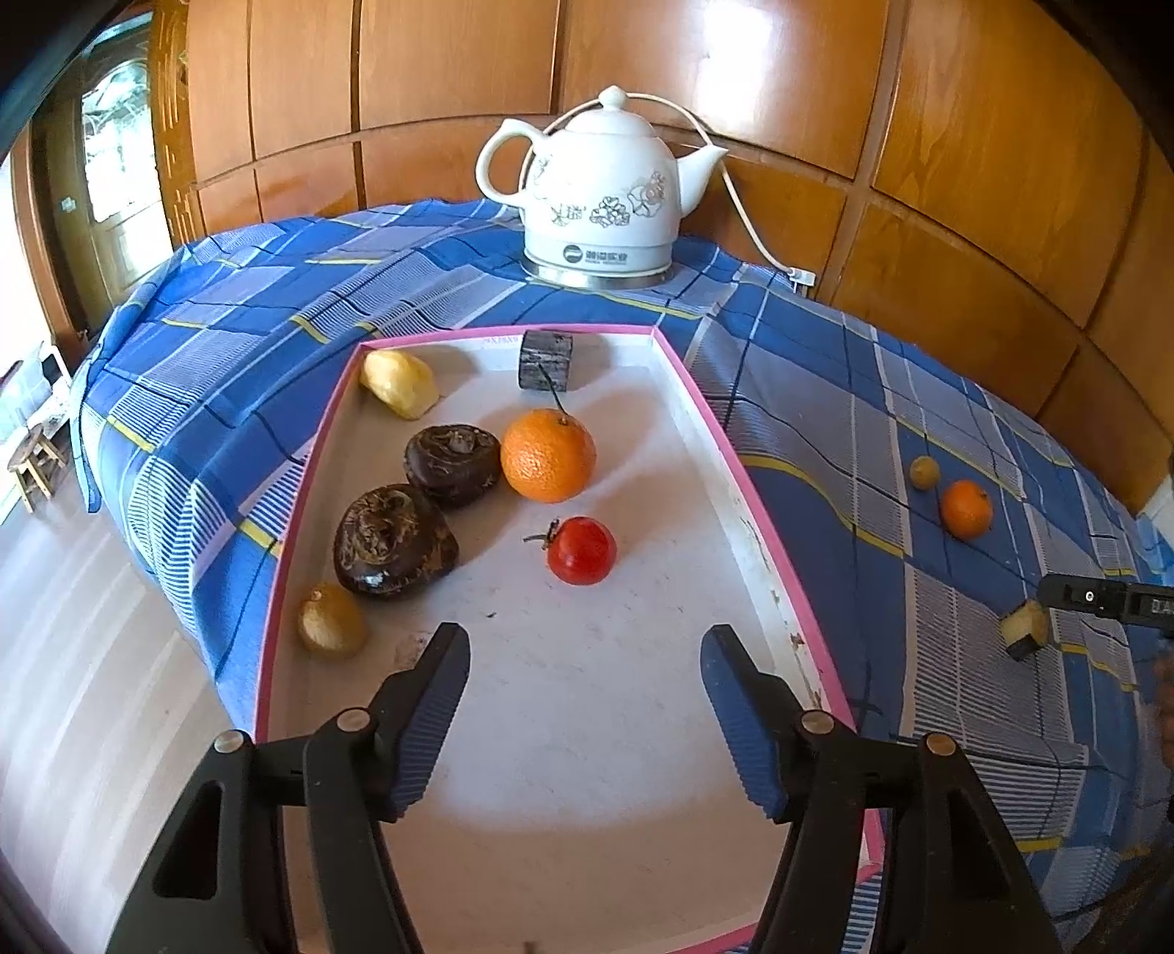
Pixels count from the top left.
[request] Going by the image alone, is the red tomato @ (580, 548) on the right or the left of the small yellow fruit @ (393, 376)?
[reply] right
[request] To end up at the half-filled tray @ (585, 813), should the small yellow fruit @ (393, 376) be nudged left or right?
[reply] right
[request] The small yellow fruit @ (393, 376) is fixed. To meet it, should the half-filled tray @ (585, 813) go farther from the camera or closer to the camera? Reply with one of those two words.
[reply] farther
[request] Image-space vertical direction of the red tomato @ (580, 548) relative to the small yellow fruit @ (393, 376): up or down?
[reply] down
